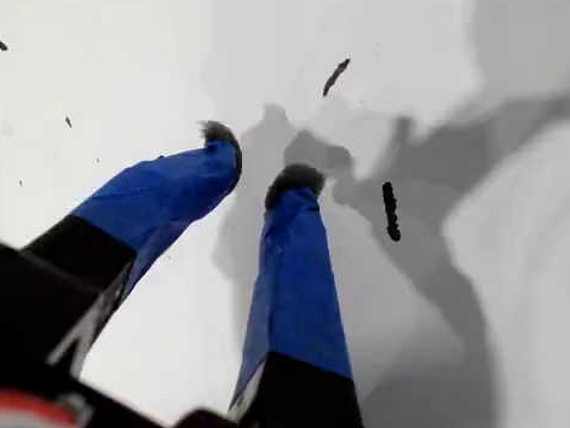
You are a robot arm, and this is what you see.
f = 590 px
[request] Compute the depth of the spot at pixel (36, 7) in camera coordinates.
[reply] 221 mm
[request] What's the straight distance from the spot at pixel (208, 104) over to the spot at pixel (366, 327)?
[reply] 87 mm
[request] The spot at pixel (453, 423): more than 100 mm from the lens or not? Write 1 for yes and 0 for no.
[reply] 1
